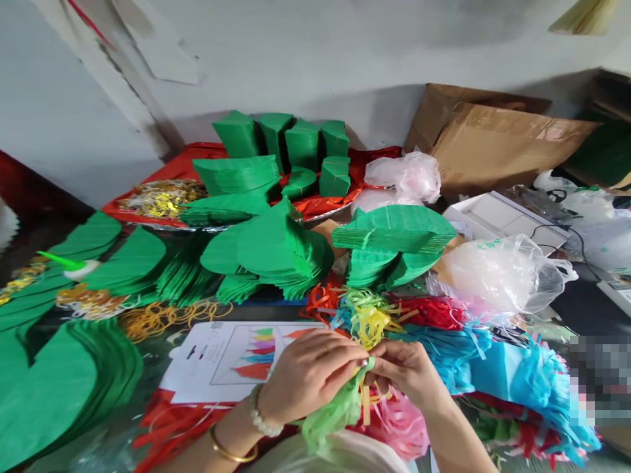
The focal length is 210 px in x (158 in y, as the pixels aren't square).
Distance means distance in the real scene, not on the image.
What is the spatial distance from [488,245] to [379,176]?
0.442 metres

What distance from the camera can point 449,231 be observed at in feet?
1.171

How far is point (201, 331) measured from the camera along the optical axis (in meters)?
0.537

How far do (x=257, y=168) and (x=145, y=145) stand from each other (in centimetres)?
63.4

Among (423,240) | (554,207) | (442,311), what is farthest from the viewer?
(554,207)

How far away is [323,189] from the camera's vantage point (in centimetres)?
82.3

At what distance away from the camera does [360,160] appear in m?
0.997

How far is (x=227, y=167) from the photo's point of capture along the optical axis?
661mm

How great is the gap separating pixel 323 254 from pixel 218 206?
38.2 cm

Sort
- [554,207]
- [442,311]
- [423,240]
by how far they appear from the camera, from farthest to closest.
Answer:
[554,207] → [442,311] → [423,240]

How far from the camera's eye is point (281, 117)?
90.4cm

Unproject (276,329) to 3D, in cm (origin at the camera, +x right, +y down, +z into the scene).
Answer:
(-8.6, 28.6, 50.9)

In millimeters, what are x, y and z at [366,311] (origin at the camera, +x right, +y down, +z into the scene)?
(113, 224, 450)

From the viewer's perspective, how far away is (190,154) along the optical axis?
1084 millimetres

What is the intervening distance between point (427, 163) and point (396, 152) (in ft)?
1.482

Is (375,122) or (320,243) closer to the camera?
(320,243)

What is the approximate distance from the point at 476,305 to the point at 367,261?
1.037 ft

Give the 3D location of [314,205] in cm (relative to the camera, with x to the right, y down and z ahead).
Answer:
(0.2, -14.3, 74.5)

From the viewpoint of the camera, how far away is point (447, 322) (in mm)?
399

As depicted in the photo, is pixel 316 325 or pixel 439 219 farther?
pixel 316 325

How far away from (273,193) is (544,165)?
1.095 m

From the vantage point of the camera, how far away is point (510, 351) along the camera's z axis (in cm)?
35.0

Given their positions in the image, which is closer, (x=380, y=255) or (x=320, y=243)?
(x=380, y=255)
